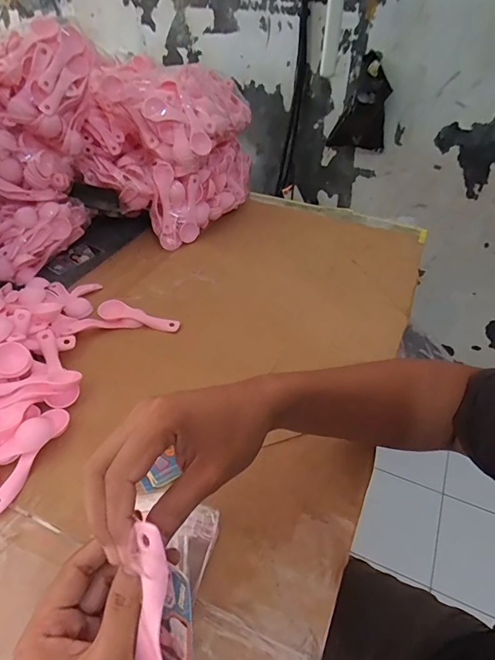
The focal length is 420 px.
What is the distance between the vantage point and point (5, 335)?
476 mm

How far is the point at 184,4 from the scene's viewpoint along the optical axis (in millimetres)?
1138

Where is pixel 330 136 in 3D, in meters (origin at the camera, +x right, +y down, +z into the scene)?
(0.227, -0.526, 1.148)

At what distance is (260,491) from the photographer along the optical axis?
1.331ft

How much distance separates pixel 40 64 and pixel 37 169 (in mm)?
143

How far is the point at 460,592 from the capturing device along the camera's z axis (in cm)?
114.1

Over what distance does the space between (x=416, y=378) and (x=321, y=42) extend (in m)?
0.931

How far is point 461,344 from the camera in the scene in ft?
4.561

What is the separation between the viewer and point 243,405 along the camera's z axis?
0.979ft

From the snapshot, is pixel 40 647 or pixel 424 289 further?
pixel 424 289

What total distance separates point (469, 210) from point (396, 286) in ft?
2.173

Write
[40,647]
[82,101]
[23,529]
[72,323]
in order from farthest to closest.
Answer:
1. [82,101]
2. [72,323]
3. [23,529]
4. [40,647]

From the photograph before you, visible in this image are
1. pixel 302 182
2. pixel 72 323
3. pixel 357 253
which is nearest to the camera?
pixel 72 323

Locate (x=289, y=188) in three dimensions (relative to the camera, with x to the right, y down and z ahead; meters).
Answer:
(0.122, -0.414, 1.235)

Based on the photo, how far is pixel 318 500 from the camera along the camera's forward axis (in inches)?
15.69

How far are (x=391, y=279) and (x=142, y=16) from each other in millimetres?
1094

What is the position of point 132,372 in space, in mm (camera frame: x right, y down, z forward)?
(-143, 52, 522)

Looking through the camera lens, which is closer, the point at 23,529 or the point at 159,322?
the point at 23,529

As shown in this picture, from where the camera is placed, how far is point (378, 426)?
0.398 m

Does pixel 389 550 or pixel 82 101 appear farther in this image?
pixel 389 550

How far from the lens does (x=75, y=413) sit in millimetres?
462

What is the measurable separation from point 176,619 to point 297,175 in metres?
1.227

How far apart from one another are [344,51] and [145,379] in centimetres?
97.1
